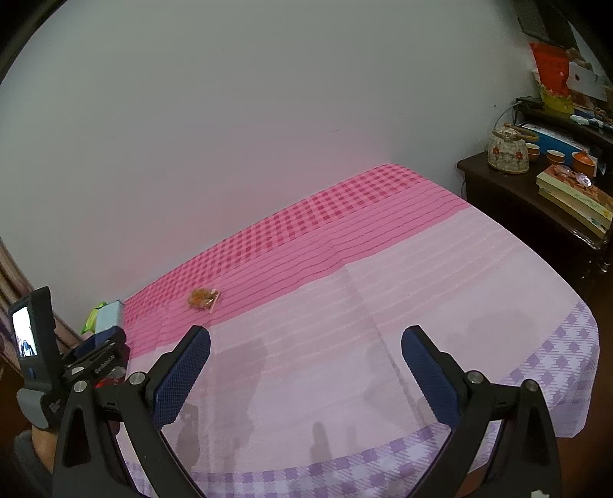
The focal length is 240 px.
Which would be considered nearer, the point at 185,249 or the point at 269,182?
the point at 269,182

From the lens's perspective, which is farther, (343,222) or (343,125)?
(343,125)

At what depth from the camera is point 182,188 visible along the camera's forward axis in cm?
51.3

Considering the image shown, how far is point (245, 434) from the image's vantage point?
20.6 centimetres

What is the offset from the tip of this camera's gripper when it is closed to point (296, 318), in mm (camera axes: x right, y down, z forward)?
(-13, 42, 181)

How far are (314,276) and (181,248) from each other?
0.438 m

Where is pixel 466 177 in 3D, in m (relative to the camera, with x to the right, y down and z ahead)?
(0.486, -0.248, 0.564)

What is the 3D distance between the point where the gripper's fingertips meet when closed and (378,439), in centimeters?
14.2

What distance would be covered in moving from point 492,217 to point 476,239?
1.354 ft

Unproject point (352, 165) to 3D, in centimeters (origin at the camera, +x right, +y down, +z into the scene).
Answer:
(11.8, -23.8, 55.4)

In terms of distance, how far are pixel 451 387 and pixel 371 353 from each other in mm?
180

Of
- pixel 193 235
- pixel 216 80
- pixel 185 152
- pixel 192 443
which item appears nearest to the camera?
pixel 192 443

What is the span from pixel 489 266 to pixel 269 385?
12.07 inches

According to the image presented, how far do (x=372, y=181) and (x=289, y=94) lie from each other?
0.280 meters

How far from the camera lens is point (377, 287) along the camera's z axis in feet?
0.961

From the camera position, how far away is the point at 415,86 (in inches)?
17.44

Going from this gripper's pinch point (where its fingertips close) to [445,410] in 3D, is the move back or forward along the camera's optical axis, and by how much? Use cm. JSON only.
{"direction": "back", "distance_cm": 7.0}

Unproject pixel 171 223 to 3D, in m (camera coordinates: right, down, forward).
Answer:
(-0.358, -0.097, 0.556)

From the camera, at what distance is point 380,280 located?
0.981 feet

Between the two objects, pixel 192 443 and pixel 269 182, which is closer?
pixel 192 443

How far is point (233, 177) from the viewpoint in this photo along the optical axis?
526mm

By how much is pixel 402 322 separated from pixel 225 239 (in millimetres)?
496

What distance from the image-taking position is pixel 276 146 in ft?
1.650

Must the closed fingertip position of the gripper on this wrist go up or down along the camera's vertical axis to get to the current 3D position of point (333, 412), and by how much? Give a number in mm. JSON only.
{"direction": "down", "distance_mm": 113}

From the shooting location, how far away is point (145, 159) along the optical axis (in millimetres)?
447

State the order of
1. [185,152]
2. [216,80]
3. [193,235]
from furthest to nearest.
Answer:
[193,235], [185,152], [216,80]

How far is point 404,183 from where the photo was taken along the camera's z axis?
1.493 ft
